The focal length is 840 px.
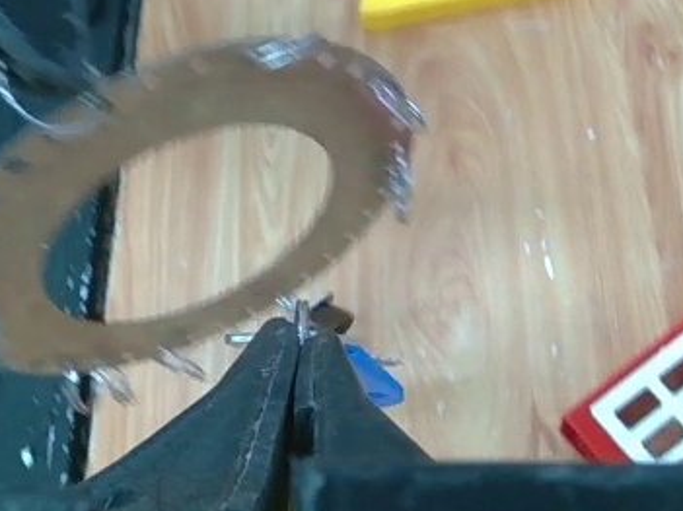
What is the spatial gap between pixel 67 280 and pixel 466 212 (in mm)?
200

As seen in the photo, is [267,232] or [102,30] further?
[102,30]

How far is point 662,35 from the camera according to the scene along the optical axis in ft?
1.34

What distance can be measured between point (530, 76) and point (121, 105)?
285 millimetres

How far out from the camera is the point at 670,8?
0.41 m

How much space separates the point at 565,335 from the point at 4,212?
0.832 ft

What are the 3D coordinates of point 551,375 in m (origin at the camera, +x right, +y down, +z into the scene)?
(0.090, 0.051, 0.358)

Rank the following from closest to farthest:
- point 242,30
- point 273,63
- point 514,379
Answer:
point 273,63
point 514,379
point 242,30

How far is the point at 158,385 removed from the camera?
0.39 m

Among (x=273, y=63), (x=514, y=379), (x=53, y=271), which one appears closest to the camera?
(x=273, y=63)

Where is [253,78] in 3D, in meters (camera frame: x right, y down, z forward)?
(-0.019, -0.039, 0.182)

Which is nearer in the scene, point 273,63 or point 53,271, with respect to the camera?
point 273,63

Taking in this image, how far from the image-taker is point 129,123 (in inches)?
6.96

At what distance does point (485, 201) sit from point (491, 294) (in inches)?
1.83

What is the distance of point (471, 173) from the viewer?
40.0cm

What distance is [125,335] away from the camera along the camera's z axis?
248mm

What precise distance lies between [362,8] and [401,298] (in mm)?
155

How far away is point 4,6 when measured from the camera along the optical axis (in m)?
0.16

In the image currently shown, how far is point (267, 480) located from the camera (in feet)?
0.28

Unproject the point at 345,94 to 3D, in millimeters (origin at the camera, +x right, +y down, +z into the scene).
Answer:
(1, -38, 194)

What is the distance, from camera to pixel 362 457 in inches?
3.40

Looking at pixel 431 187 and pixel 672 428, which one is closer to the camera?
pixel 672 428

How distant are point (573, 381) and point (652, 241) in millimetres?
74
